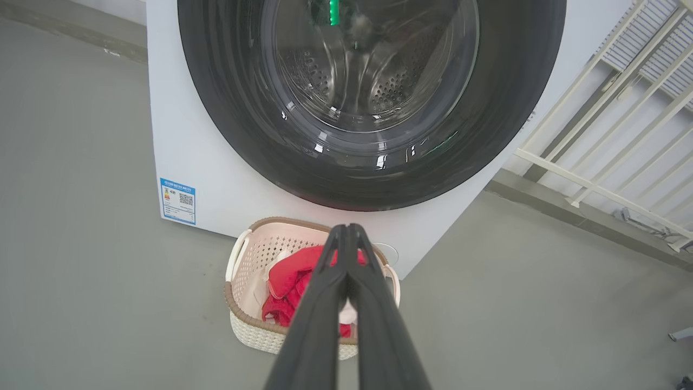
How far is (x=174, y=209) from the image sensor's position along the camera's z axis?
0.54m

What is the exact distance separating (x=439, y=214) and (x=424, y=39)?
301 mm

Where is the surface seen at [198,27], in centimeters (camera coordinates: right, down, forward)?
(-18.1, -22.0, 31.1)

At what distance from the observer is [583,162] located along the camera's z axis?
134.3cm

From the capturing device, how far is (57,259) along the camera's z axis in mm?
421

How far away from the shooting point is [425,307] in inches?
28.37

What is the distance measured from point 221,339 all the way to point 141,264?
8.23 inches

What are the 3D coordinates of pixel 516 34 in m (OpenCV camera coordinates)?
(0.220, -0.225, 0.330)

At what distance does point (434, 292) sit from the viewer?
2.554 feet

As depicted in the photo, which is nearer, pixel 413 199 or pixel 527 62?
pixel 527 62

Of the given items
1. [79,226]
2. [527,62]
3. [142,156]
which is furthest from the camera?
[142,156]

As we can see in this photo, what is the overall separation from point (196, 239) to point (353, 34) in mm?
500

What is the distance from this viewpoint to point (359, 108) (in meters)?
0.45

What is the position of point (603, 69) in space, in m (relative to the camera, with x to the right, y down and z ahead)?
(1.133, -0.615, 1.098)

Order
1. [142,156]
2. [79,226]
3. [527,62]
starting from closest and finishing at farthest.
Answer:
[527,62] → [79,226] → [142,156]

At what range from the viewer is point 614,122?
1.22 metres

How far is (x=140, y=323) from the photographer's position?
0.42 meters

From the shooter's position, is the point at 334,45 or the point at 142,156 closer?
the point at 334,45

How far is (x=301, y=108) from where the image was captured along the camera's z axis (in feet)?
1.40

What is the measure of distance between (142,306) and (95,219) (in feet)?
0.71

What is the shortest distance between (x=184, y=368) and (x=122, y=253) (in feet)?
0.81

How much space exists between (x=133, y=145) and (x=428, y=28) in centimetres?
73.3
